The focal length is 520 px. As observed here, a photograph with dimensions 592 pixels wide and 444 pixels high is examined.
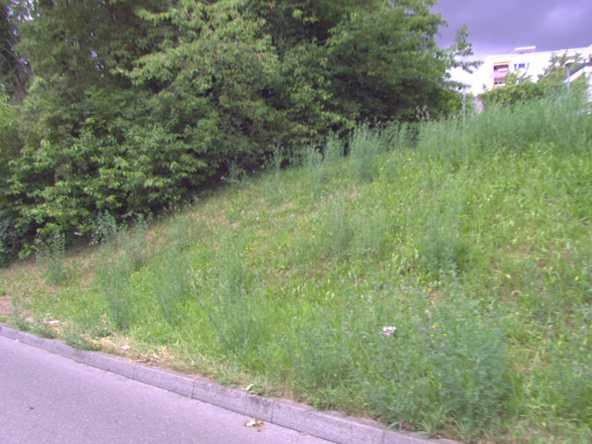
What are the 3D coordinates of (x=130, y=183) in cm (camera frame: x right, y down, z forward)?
(-340, -77, 1055)

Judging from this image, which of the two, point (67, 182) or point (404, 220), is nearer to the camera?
point (404, 220)

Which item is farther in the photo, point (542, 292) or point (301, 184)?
point (301, 184)

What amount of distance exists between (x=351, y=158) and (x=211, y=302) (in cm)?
487

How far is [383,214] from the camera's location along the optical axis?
6833mm

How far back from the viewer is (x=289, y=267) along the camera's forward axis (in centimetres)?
681

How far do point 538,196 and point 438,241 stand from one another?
1.44 metres

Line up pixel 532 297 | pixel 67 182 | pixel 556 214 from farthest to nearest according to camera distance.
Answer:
pixel 67 182 > pixel 556 214 > pixel 532 297

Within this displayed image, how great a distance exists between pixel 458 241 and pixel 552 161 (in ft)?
7.10

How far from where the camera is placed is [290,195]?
916 cm

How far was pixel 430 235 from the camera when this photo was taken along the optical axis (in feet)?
19.8

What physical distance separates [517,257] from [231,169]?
317 inches

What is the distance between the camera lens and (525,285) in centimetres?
477

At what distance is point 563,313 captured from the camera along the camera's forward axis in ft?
14.1

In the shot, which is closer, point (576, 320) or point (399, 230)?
point (576, 320)

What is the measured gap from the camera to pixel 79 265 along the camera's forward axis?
32.8ft

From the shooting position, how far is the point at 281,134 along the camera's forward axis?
11462 millimetres

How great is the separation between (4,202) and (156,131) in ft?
13.2

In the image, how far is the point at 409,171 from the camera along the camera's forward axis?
796cm

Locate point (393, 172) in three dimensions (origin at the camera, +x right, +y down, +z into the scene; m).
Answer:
(1.50, -0.75, 8.08)

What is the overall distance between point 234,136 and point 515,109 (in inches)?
228

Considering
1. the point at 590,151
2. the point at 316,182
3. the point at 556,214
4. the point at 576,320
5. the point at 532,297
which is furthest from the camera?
the point at 316,182

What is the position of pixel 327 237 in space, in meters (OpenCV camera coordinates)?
(0.42, 0.20, 7.14)
